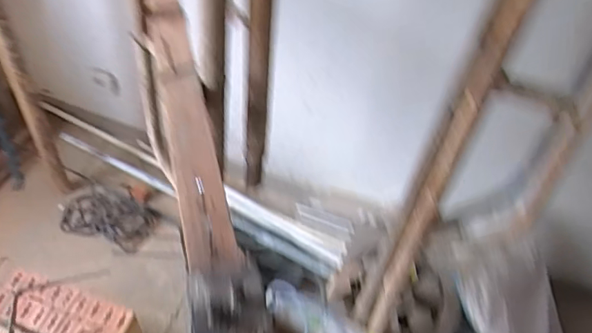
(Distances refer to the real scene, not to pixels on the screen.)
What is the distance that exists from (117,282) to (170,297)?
6.84 inches

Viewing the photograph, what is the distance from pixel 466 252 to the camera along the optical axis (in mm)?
1103

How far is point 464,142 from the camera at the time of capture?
3.109 feet

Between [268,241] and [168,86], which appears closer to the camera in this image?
[168,86]

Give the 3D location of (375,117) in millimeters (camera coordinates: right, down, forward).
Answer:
(251, -155, 1544)

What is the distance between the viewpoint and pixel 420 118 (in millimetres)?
1507

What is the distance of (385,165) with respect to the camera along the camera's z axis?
1.59 metres

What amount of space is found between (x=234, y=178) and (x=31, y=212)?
0.69 metres

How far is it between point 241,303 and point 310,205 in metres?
1.19

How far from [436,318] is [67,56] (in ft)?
4.78

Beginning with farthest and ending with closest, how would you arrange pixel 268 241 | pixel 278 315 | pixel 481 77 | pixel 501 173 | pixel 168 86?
pixel 268 241 > pixel 278 315 > pixel 501 173 > pixel 481 77 > pixel 168 86

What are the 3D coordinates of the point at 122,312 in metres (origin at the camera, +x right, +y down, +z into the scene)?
(-0.433, 0.364, 1.221)

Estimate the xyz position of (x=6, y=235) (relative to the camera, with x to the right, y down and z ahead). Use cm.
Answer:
(-94.7, 22.7, 160.2)

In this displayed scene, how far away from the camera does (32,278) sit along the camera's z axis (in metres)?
1.26

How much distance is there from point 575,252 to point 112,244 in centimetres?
137.3

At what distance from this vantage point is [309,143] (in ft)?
5.35

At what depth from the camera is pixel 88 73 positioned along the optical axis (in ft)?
5.61

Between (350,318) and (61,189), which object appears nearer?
(350,318)

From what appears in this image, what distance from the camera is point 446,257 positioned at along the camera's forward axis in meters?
1.17

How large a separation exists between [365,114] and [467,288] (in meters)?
0.60

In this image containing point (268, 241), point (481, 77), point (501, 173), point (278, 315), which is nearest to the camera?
point (481, 77)

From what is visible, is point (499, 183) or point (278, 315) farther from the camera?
point (278, 315)

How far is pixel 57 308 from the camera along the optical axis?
121.8 centimetres
